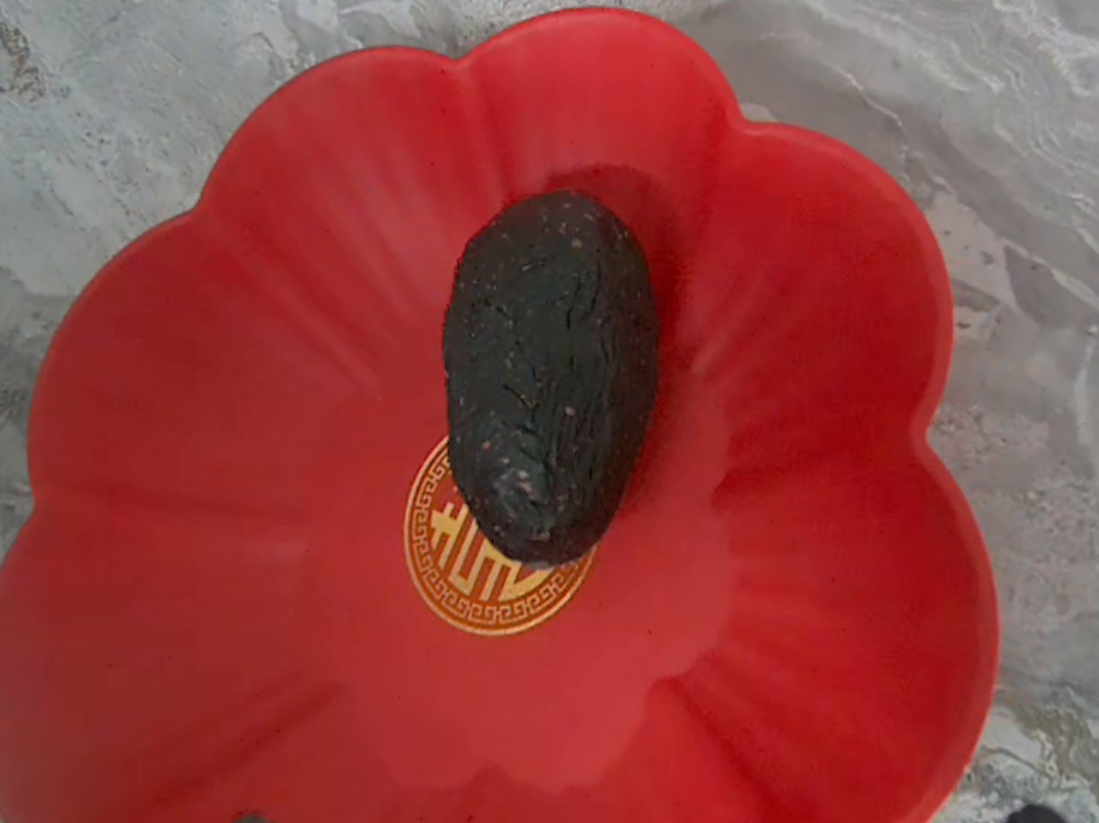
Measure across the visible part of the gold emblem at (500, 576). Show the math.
True size: about 5.4 cm
Opposite edges: (405, 507), (552, 615)
Size in pixels = sqrt((552 - 405)^2 + (615 - 507)^2) = 182 px
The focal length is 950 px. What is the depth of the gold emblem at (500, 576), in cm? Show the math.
Depth = focal length * true size / size in pixels = 950 * 5.4 / 182 = 28.2 cm
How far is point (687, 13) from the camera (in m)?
0.32
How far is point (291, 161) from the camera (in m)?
0.28
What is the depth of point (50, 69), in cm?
39.1
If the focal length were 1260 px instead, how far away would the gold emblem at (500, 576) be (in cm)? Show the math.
Depth = focal length * true size / size in pixels = 1260 * 5.4 / 182 = 37.4 cm
